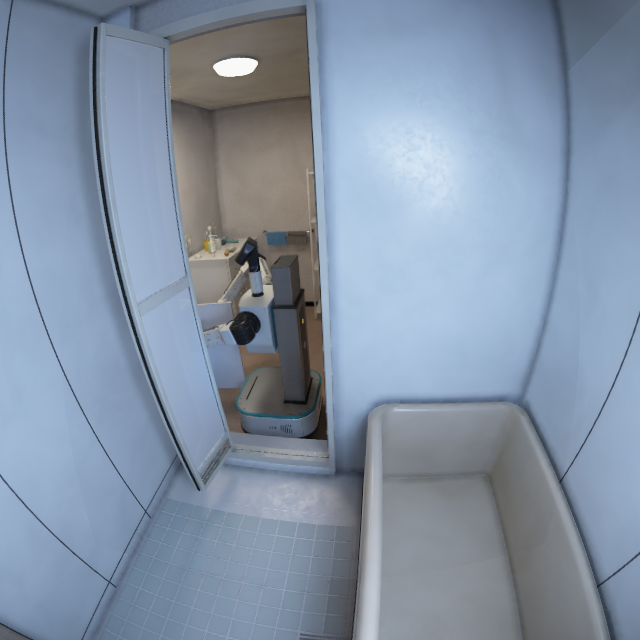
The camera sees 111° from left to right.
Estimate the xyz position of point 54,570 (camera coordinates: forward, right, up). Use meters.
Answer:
(0.611, -0.878, -0.828)

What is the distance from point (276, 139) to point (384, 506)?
3243mm

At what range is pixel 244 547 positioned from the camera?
1134 millimetres

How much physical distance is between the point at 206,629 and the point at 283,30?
261.9cm

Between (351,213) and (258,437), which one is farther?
(258,437)

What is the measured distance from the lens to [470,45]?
67.8 centimetres

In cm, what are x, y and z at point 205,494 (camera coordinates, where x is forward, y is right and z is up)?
(138.1, -55.2, -84.2)

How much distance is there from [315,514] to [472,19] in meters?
1.949

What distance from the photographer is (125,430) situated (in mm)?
1150

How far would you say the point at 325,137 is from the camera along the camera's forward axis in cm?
88.0

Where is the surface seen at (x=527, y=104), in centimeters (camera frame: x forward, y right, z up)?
(72.9, 64.1, 66.6)

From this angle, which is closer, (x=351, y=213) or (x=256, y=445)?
(x=351, y=213)

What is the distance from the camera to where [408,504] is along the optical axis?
4.134 ft

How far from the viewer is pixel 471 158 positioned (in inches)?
33.26

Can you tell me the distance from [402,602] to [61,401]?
4.462 feet

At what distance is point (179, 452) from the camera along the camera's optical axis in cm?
115.1

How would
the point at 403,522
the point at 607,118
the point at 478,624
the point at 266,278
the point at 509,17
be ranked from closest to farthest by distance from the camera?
1. the point at 607,118
2. the point at 509,17
3. the point at 478,624
4. the point at 403,522
5. the point at 266,278

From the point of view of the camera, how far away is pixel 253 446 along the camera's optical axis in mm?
1539

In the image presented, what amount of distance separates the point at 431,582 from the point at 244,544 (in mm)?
769

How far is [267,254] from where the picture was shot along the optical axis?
3.577 meters

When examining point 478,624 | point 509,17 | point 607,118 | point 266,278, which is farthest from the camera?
point 266,278

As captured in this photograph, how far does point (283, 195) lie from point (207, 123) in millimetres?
1145

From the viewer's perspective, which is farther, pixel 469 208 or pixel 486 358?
pixel 486 358
